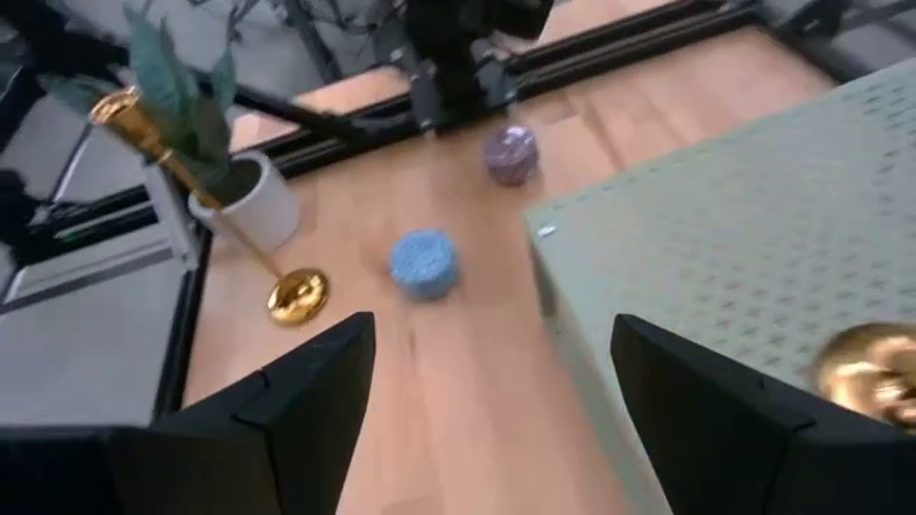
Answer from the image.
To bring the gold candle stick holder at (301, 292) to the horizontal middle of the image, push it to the right.
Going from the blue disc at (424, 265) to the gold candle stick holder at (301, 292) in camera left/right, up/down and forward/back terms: 130 millimetres left, 29 millimetres down and 59 millimetres forward.
